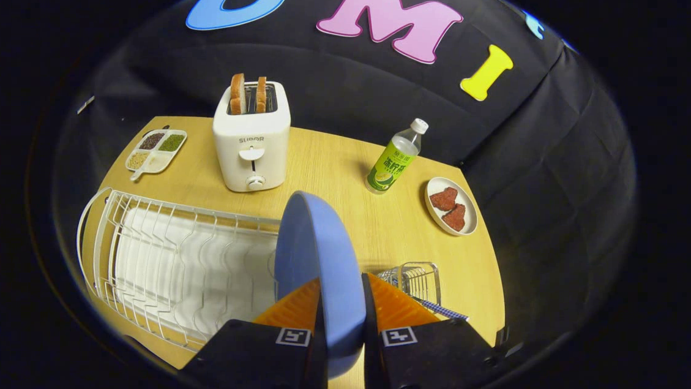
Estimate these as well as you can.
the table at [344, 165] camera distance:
46.8 centimeters
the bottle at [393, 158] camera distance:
36.8 centimeters
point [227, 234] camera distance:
27.3 centimeters
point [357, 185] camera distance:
44.1 centimeters
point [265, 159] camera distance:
28.8 centimeters
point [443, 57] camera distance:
39.7 centimeters
